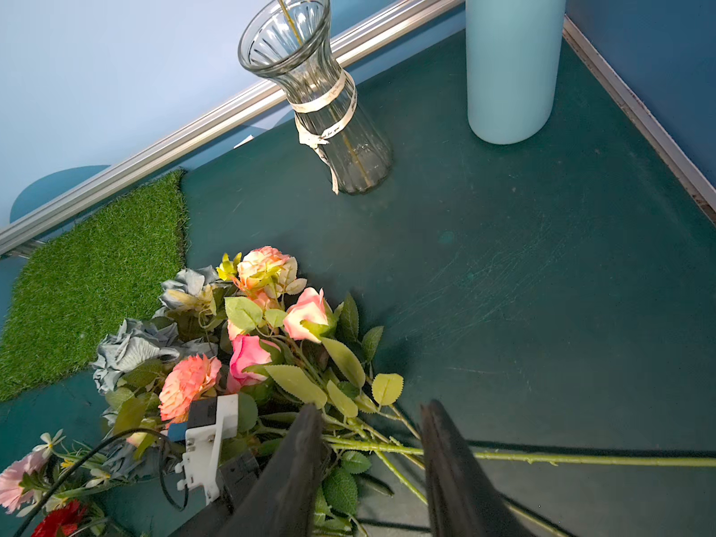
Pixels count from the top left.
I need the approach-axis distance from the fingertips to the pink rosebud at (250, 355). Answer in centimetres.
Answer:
19.7
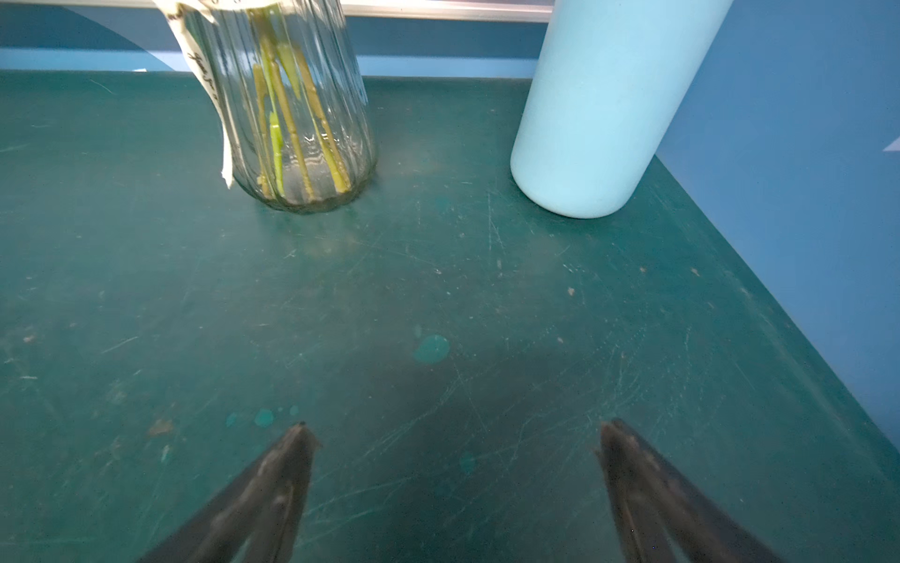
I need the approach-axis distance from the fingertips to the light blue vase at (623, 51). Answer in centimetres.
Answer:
14.3
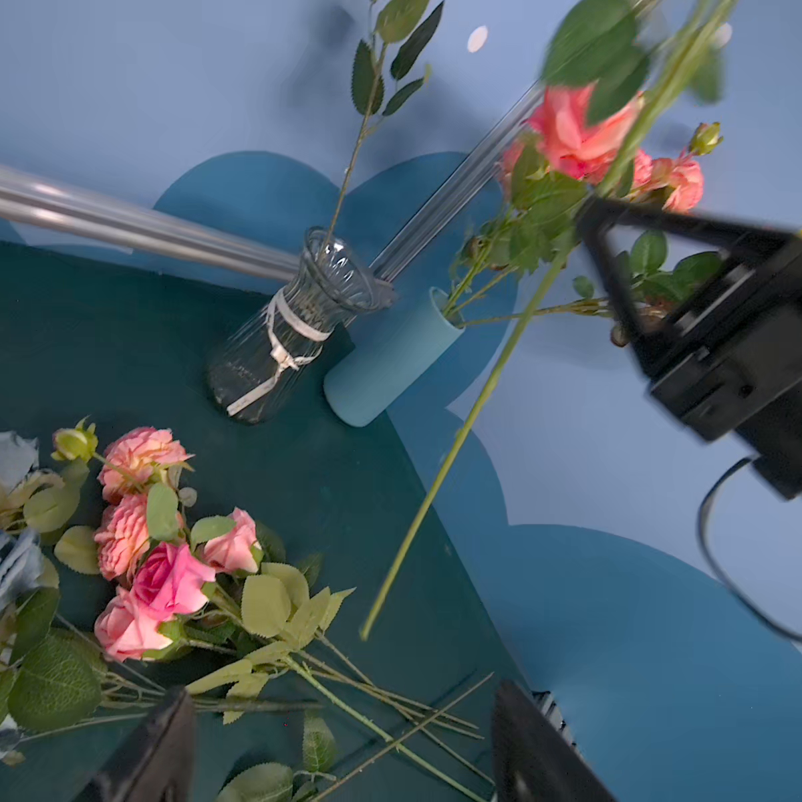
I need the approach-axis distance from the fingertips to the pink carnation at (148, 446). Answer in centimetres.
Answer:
26.8
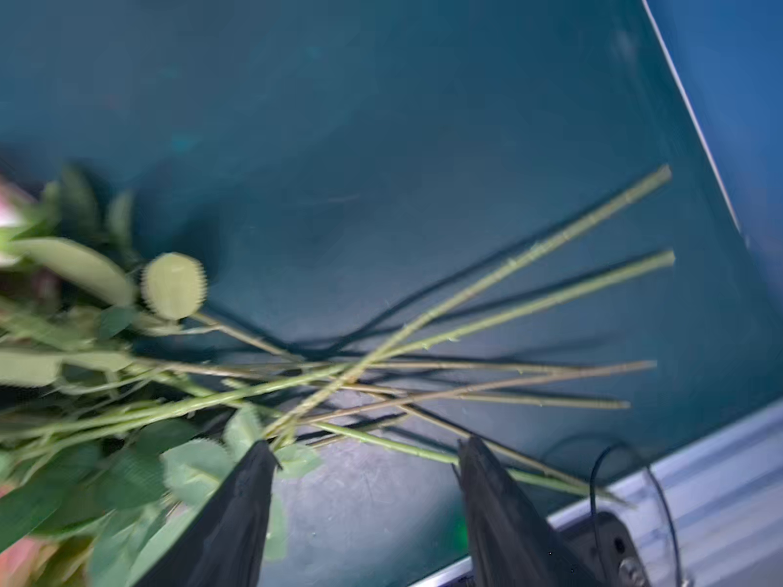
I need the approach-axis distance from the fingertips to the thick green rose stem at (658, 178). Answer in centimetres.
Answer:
18.1
